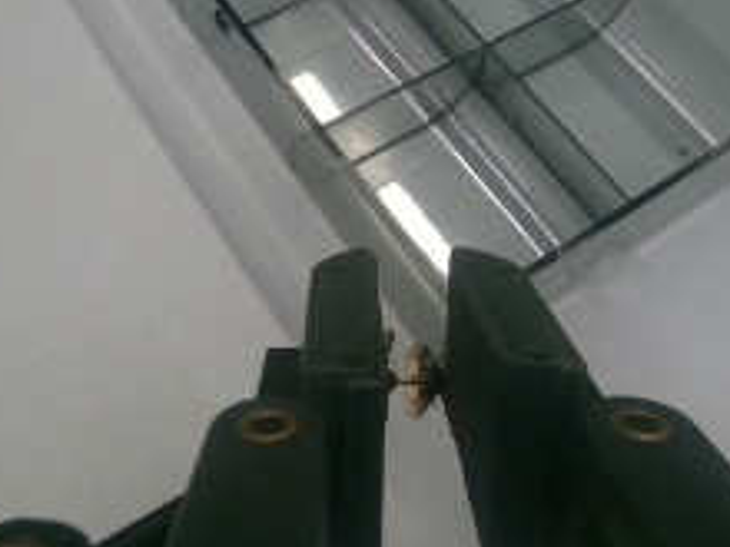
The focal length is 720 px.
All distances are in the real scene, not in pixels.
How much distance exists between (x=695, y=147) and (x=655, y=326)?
0.194 ft

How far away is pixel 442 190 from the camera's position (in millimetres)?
201

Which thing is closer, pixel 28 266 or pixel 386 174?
pixel 28 266

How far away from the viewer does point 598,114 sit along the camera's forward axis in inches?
8.52

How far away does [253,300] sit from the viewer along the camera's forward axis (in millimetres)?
184

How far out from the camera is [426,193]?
0.200 meters

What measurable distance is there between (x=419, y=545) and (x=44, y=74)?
165 millimetres

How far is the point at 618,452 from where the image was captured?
0.064 meters

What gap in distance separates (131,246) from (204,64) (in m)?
0.063

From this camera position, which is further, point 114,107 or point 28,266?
point 114,107

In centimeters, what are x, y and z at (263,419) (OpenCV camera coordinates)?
(-0.9, 1.3, 6.5)

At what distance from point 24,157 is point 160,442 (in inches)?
3.51

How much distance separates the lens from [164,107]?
205 mm

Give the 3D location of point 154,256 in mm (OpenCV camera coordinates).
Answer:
(-55, -4, 186)

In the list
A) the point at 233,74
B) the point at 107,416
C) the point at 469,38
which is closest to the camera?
the point at 107,416

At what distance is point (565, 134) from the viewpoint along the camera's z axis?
0.625 ft

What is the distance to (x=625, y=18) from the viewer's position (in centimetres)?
22.6

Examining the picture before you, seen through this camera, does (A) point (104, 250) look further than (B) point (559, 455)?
Yes

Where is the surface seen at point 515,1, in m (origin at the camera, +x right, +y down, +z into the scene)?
(0.048, -0.087, 0.232)

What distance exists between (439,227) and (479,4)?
0.082 meters

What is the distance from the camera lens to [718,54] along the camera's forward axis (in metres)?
0.212

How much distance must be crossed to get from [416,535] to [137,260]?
3.80 inches

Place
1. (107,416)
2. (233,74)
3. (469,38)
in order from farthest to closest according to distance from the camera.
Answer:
(469,38)
(233,74)
(107,416)
